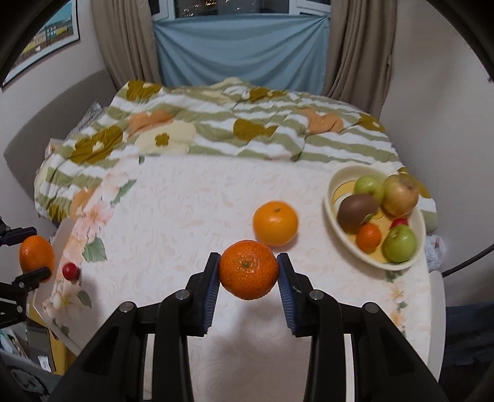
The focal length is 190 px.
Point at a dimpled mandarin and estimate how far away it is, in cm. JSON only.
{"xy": [248, 270], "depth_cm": 9.9}
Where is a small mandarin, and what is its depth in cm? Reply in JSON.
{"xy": [368, 237], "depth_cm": 21.4}
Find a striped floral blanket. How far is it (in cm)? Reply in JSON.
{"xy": [247, 133], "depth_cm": 68.1}
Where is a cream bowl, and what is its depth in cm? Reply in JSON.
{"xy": [328, 196], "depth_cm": 25.7}
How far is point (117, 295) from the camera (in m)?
0.201
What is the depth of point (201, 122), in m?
0.758
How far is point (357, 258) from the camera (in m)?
0.230
